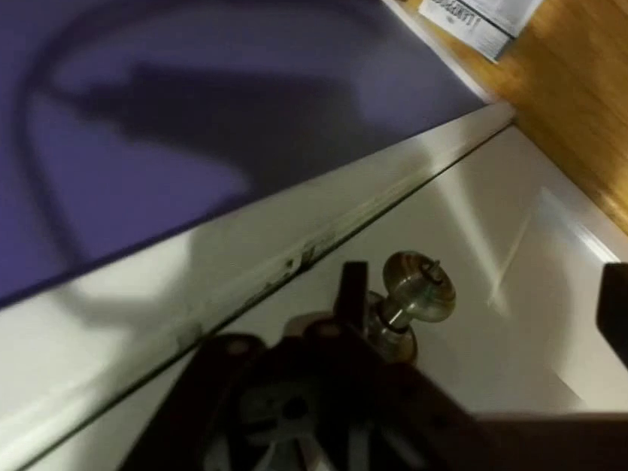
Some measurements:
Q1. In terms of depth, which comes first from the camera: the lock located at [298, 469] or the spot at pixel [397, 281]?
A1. The lock located at [298, 469]

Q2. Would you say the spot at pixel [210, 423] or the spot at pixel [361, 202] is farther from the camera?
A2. The spot at pixel [361, 202]

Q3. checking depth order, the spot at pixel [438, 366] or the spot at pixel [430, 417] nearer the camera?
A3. The spot at pixel [430, 417]

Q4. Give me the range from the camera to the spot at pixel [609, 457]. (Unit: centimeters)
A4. 8.2 cm

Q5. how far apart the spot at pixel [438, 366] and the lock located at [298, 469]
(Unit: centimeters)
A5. 17.4 cm

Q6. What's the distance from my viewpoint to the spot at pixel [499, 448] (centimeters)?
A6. 7.6 cm

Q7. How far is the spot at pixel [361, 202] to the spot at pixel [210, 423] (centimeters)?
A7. 36.0 cm

